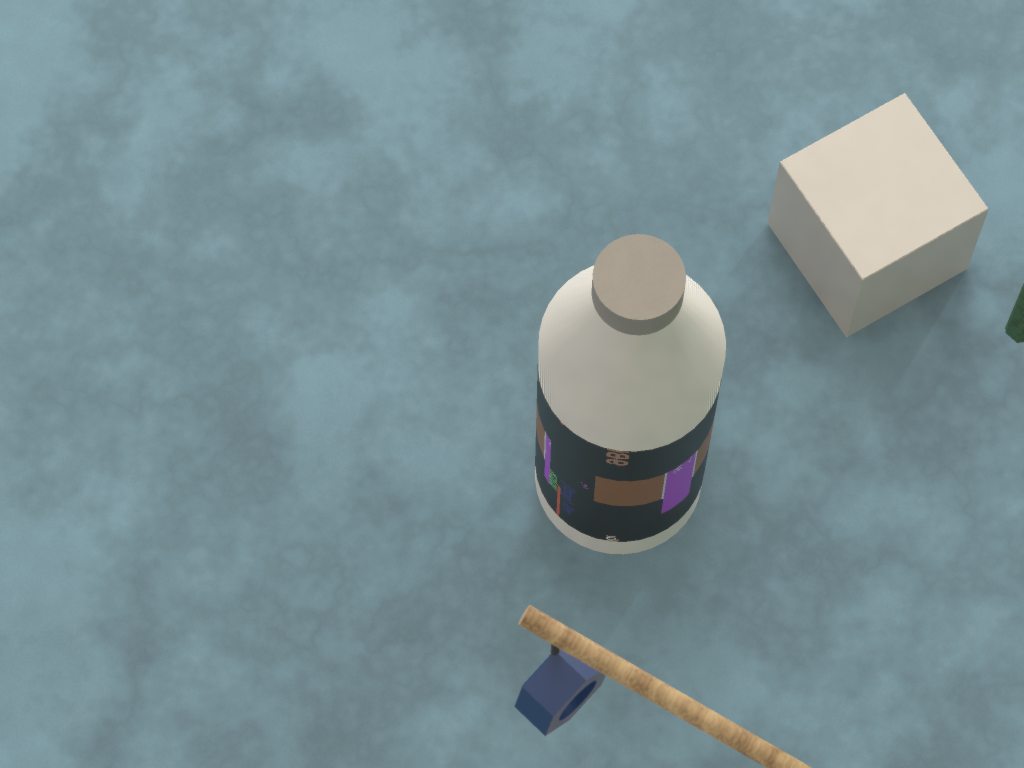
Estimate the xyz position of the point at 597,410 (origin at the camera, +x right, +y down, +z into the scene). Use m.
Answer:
(0.029, 0.009, 0.991)

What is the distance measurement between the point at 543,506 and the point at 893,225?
168 mm

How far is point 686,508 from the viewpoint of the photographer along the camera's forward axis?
110.2 cm

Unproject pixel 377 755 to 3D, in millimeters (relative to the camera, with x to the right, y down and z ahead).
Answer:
(-49, 136, 1088)

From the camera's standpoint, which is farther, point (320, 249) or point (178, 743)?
point (320, 249)

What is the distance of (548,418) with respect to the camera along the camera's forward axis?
1.029 m

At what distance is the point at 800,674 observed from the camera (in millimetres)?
1100

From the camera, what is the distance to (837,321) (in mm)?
1149

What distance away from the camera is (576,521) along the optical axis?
1096 millimetres

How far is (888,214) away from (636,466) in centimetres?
15.6

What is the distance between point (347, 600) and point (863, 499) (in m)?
0.199

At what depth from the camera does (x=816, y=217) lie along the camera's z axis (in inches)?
43.63

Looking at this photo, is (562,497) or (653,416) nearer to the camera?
(653,416)

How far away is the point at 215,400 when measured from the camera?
3.737 feet

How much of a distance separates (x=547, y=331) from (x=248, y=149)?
8.85 inches

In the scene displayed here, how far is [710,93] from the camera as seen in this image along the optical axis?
3.895 feet
